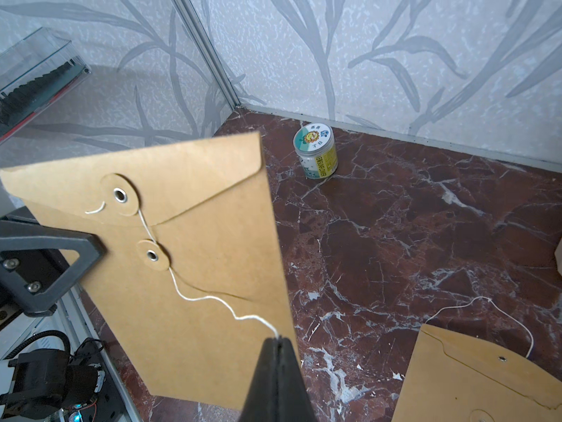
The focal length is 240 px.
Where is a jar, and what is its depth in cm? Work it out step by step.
Pixel: (314, 138)
Endpoints: (297, 154), (334, 147)
Span in pixels = sqrt((334 - 297)^2 + (154 - 147)^2) = 38 px
Actual span ≈ 7.9 cm
Depth = focal length * actual span / span in pixels = 240 * 7.9 / 38 = 49.9 cm
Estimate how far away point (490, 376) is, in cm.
30.0
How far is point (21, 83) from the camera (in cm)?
45.0
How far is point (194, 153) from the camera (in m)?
0.111
